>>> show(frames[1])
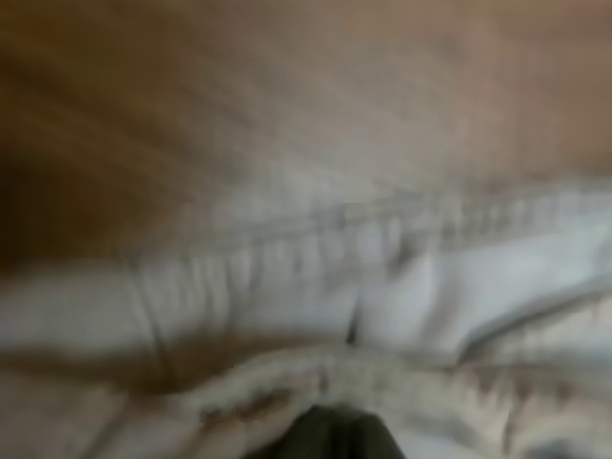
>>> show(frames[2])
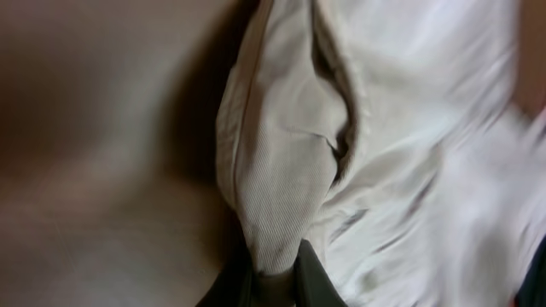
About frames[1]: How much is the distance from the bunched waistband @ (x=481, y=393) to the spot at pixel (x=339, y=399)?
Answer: ~33 millimetres
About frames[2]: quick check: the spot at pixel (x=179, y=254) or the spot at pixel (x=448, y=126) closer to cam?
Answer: the spot at pixel (x=179, y=254)
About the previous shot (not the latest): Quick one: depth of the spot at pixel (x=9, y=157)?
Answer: ~115 millimetres
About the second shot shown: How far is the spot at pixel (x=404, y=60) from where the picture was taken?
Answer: ~264 millimetres
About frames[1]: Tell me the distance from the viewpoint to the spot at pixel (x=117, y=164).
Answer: ~119 millimetres
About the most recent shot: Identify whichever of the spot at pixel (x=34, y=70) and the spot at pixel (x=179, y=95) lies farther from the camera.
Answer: the spot at pixel (x=179, y=95)
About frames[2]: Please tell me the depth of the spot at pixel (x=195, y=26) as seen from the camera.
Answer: ~153 millimetres
